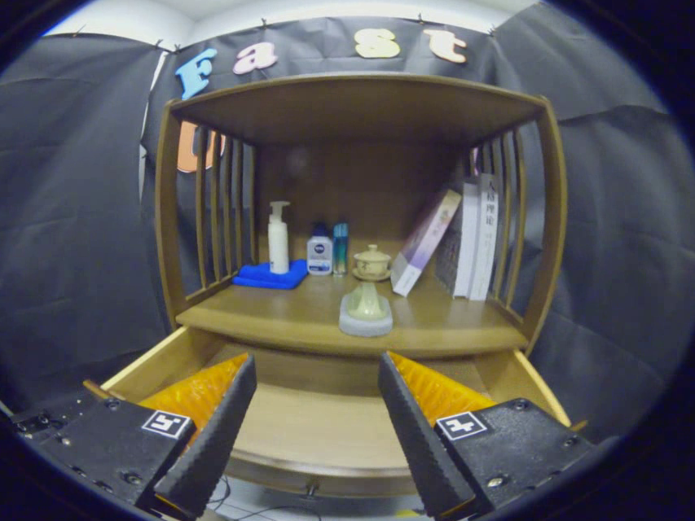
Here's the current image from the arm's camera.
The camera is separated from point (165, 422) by 0.056 m.
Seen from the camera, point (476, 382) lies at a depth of 0.367 m.
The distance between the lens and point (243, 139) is 0.488 m.
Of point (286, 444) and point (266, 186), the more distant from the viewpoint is point (266, 186).
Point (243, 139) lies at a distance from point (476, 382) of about 0.722 m.
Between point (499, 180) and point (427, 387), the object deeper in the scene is point (499, 180).
